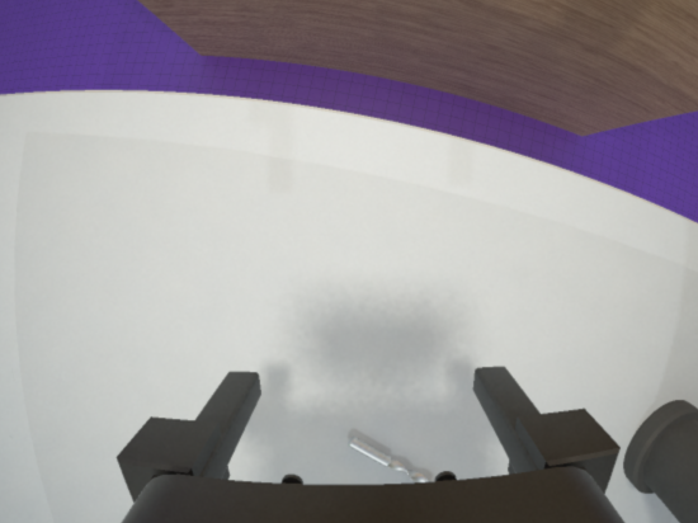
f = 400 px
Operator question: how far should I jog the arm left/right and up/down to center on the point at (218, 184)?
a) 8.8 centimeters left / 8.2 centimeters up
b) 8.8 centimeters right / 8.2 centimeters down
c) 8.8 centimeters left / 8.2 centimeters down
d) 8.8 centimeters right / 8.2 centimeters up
a)
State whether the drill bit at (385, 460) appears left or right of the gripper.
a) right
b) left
a)
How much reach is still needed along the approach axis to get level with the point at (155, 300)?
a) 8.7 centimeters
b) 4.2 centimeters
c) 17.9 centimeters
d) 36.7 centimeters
a)
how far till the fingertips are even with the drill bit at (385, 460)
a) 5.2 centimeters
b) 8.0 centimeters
b)
